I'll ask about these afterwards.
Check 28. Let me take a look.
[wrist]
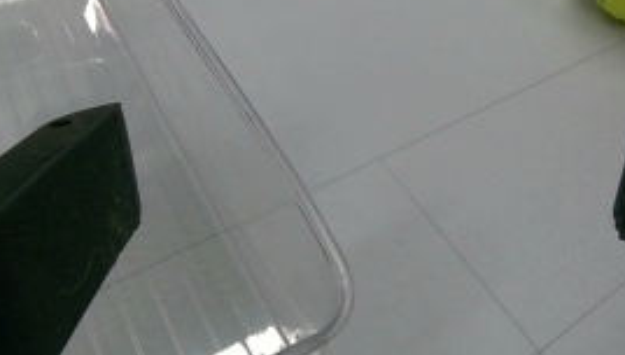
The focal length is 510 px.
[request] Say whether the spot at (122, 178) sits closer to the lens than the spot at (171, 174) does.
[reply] yes
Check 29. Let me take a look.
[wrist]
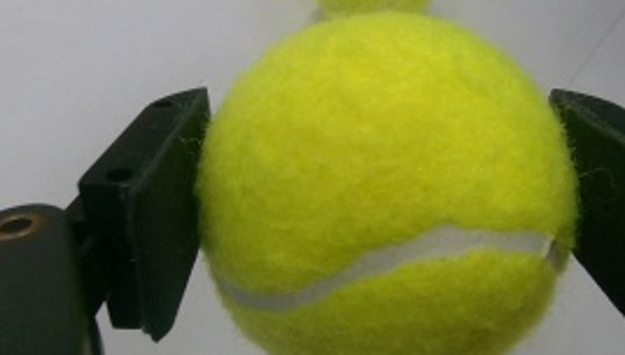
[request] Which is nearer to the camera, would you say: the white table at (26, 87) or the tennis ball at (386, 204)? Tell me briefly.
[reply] The tennis ball, it seems.
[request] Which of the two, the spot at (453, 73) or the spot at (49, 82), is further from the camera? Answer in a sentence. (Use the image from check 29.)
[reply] My answer is the spot at (49, 82).
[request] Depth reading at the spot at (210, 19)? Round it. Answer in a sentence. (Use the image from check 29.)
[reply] It's about 29 cm away.
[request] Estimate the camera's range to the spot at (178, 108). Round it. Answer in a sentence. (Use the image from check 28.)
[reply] Its depth is about 21 cm.
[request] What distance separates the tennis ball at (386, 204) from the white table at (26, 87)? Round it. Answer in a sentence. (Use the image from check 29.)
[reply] My estimate is 25 cm.
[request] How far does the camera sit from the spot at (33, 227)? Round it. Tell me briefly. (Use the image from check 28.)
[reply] 7 cm, roughly.
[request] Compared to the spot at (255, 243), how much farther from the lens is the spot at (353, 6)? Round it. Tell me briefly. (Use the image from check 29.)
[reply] About 16 cm further away.
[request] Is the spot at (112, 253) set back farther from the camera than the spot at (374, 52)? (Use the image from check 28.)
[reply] no
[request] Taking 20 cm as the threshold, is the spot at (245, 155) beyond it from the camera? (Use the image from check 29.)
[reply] no
